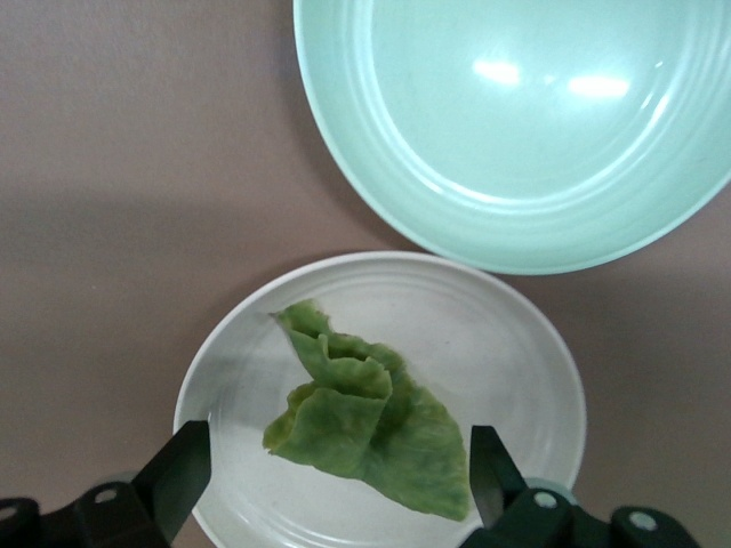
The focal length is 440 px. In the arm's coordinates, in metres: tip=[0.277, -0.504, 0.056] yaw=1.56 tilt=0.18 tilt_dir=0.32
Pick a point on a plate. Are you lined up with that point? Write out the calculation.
Plate: pixel (475, 343)
Going straight down, the gripper lands at: (341, 400)
Offset right in the image ≈ 0.066 m
Offset up in the image ≈ 0.017 m
Image right, in the arm's axes = (cos(yaw), sin(yaw)) = (cos(1.56), sin(1.56)) = (0.011, 1.000)
Image up, in the arm's axes = (-sin(yaw), cos(yaw)) = (-1.000, 0.011)
Move = offset right * image right + offset up * image up = 0.066 * (0.011, 1.000) + 0.017 * (-1.000, 0.011) = (-0.016, 0.066) m
Goal = tip + move = (0.277, -0.504) + (-0.016, 0.066) = (0.261, -0.438) m
Distance to move = sqrt((-0.016)^2 + 0.066^2) = 0.068 m
Lined up (within 0.02 m)? 0.068 >= 0.02, so no
